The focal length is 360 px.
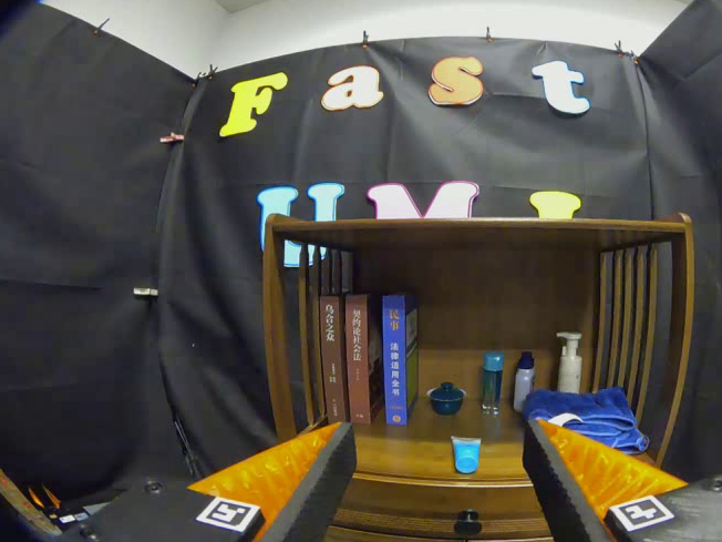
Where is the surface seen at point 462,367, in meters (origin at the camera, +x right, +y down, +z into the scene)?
(0.207, 0.233, 0.716)

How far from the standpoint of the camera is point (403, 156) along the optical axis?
116.3cm

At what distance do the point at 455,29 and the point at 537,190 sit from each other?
3.402 ft

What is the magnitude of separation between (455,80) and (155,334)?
62.91 inches

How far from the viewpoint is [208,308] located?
1.278m

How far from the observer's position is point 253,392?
1.242 metres

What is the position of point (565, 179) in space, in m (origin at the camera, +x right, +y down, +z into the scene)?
(0.636, -0.350, 0.994)

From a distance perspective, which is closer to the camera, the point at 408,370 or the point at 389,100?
the point at 408,370

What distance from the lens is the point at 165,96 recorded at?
135.3cm

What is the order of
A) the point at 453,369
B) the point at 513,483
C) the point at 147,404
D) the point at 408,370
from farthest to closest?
1. the point at 147,404
2. the point at 453,369
3. the point at 408,370
4. the point at 513,483

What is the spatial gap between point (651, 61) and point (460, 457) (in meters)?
1.725

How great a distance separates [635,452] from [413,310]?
48.0 cm

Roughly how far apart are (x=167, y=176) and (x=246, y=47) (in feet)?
3.233

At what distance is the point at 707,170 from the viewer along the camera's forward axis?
672 millimetres

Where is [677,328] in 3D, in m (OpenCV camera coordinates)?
(0.379, 0.080, 0.313)

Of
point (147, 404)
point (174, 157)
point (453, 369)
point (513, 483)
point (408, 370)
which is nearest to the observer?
point (513, 483)

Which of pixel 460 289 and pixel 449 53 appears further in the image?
pixel 449 53

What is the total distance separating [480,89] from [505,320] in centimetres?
102.0

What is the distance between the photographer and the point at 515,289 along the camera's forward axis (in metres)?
0.695

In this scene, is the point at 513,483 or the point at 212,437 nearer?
the point at 513,483

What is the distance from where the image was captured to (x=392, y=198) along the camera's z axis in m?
1.142

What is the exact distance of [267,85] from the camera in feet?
4.605

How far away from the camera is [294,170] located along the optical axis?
1.259 metres
